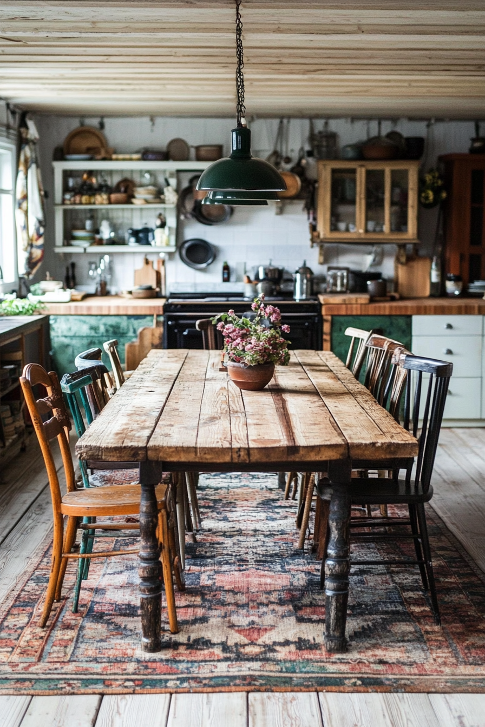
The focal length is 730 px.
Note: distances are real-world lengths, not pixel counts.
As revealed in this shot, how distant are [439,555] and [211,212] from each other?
4.06m

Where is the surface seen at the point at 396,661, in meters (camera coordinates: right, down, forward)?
(0.54, 1.05, 2.58)

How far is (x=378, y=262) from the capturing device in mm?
6680

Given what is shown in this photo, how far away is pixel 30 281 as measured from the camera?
6531 millimetres

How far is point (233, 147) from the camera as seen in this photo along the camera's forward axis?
3.21 metres

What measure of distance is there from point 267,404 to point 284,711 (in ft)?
4.05

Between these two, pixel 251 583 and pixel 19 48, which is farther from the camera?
pixel 19 48

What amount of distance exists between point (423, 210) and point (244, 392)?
156 inches

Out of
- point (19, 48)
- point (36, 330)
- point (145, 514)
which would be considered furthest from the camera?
point (36, 330)

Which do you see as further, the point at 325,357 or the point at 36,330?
the point at 36,330

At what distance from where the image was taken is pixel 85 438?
8.45 feet

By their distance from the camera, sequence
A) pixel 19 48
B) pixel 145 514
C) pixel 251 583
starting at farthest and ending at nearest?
pixel 19 48
pixel 251 583
pixel 145 514

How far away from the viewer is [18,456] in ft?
16.8

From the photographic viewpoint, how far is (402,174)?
6250 mm

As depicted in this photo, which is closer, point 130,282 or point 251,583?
point 251,583

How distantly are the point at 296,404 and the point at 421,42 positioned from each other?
217 cm

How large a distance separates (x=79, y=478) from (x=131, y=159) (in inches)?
126

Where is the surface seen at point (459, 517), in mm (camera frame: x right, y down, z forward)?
(1191, 844, 4008)

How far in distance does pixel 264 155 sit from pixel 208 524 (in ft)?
12.7

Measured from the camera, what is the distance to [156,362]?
13.9 feet

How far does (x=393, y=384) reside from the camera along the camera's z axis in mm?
3512

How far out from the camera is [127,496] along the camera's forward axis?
2.88 meters

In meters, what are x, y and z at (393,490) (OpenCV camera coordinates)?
(0.61, 0.51, 2.94)
